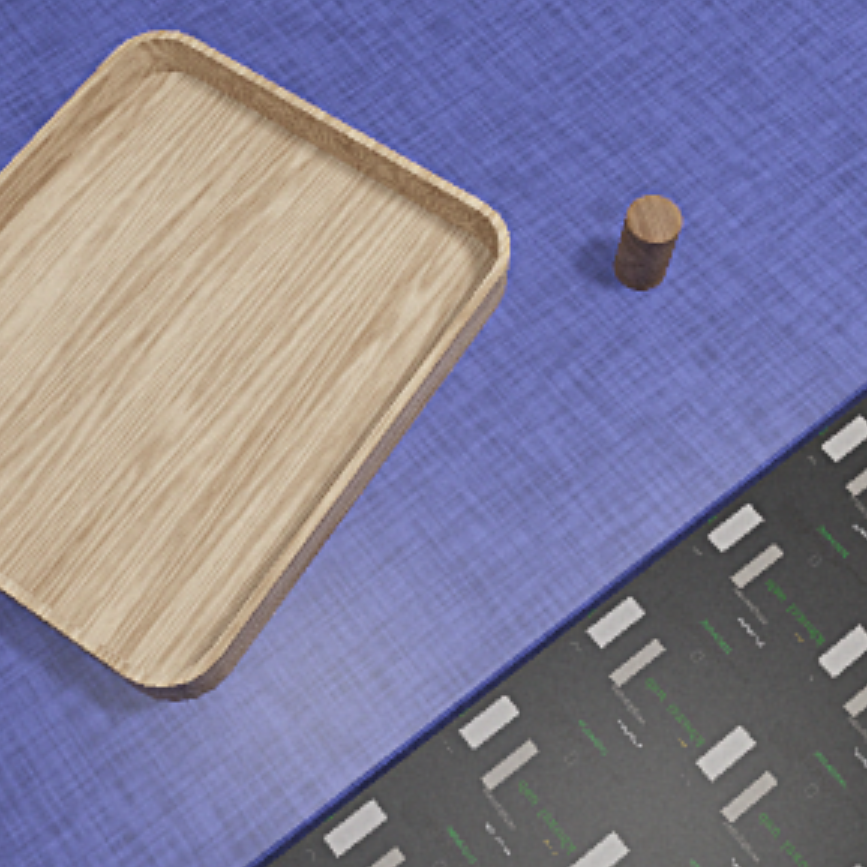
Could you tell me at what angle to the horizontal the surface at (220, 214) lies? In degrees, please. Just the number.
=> 0
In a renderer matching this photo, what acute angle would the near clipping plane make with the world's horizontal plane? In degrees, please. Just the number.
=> 22
